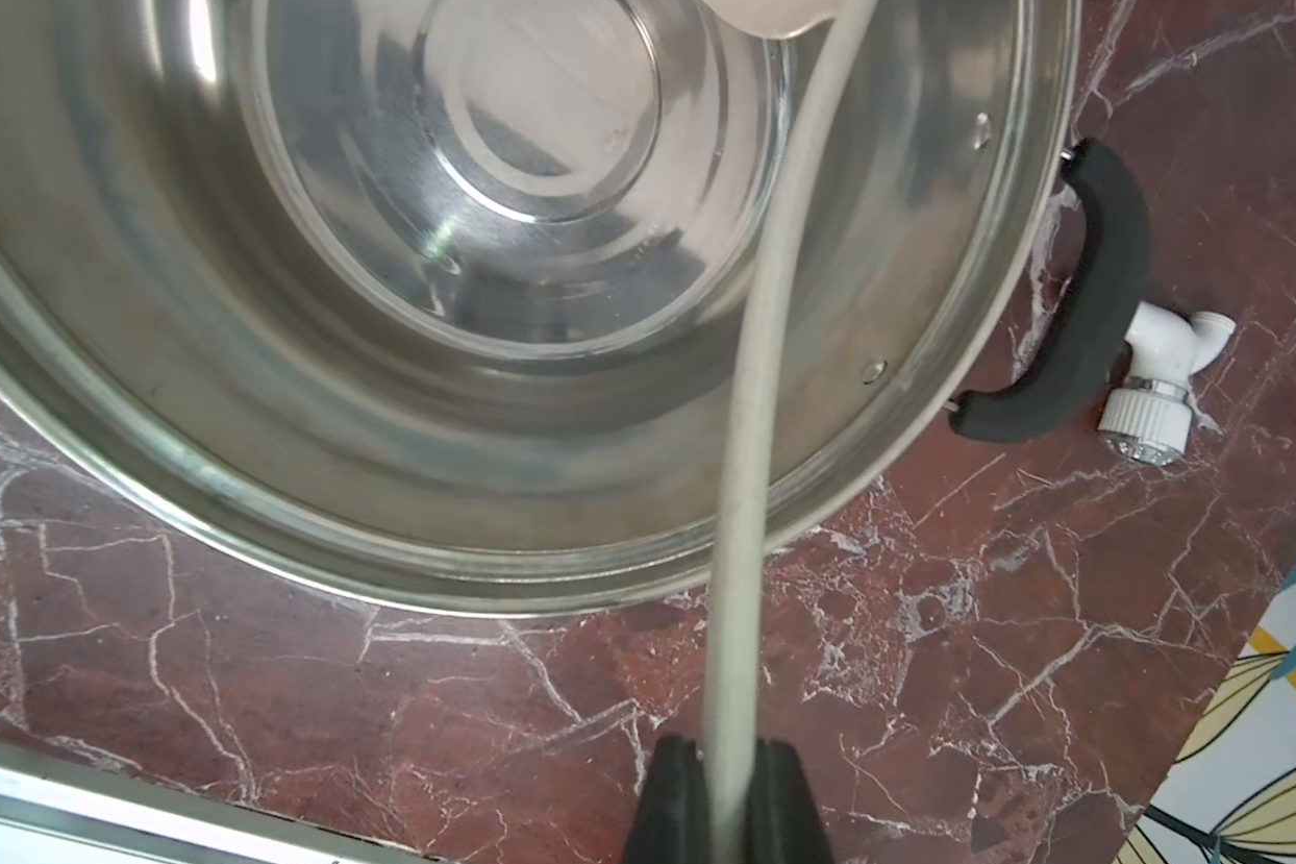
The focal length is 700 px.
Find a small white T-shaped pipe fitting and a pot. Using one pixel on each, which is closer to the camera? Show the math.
Small white T-shaped pipe fitting: at (1174, 346), depth ≈ 35.2 cm
Pot: at (292, 124), depth ≈ 23.4 cm
Comparison: 23.4 < 35.2
Closer to the camera: pot
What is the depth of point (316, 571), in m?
0.155
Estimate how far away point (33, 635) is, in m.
0.243
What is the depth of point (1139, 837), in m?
0.520
